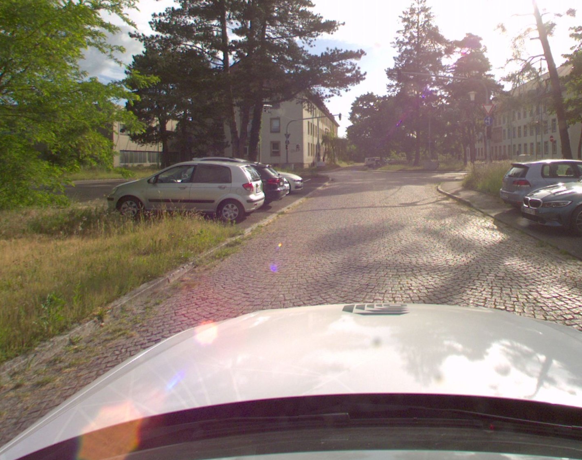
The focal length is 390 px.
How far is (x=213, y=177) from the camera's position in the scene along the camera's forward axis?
10410mm

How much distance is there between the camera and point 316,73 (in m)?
25.1

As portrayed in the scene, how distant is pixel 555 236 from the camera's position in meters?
7.19

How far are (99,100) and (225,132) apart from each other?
52.4 metres

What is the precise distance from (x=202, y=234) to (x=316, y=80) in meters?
21.7

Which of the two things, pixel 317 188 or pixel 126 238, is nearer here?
pixel 126 238

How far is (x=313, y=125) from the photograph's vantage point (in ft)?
220

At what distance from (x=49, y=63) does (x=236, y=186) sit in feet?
15.5

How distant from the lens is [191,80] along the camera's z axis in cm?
2857

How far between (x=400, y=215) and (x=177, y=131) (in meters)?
48.5

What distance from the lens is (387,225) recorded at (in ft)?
29.4

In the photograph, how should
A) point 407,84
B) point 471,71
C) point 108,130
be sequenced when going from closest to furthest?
point 108,130 → point 471,71 → point 407,84

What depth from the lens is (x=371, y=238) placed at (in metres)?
7.72

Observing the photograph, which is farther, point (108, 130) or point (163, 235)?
point (108, 130)

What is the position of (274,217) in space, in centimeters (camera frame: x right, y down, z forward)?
(-39, -36, 1166)

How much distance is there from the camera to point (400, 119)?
4977 centimetres

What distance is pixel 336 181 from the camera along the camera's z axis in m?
28.5

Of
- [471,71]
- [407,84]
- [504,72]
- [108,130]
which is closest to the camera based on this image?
[108,130]

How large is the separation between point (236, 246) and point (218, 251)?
74 centimetres

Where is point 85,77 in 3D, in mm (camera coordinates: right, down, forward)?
(-6380, -4836, 13383)

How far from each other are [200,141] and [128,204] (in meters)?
44.8

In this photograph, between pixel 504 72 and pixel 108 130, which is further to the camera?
pixel 504 72

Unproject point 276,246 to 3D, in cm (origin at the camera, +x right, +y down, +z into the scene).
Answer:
(-20, 27, 757)
